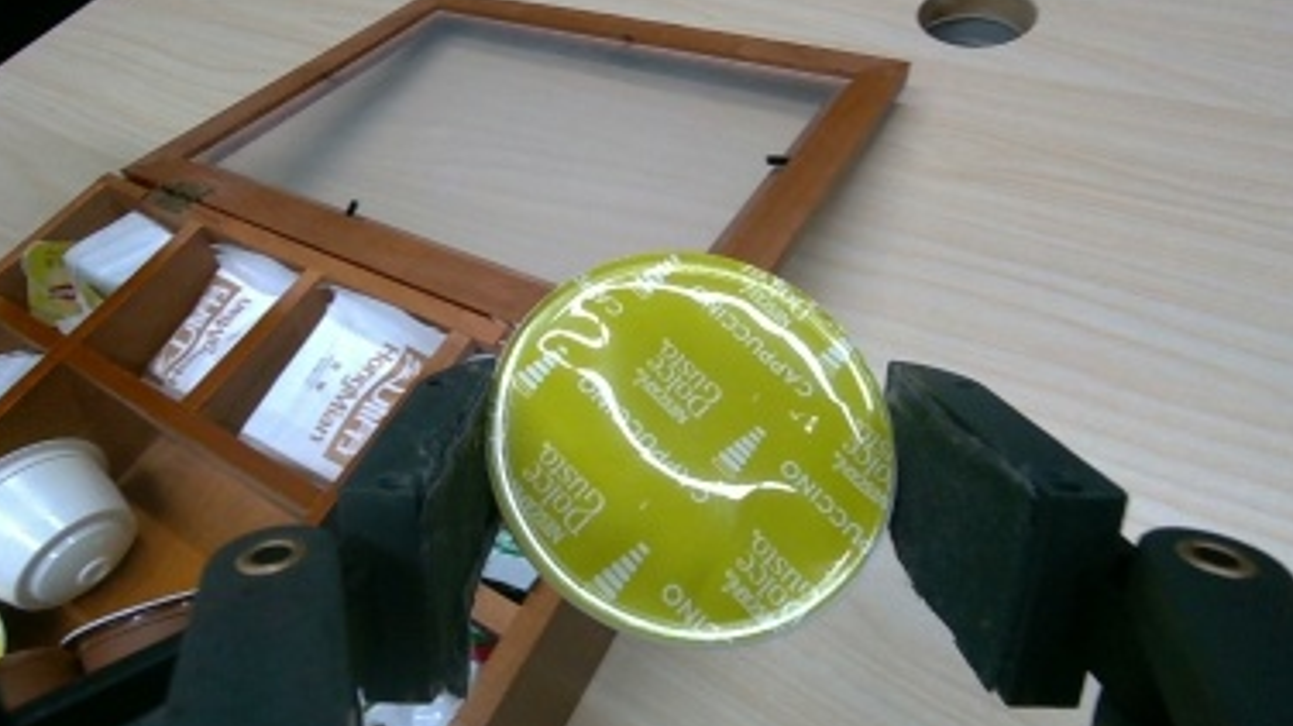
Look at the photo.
What width must the gripper clear to close on the glossy yellow-green foil lid located at (692,442)?
Around 4.6 centimeters, I'd say.
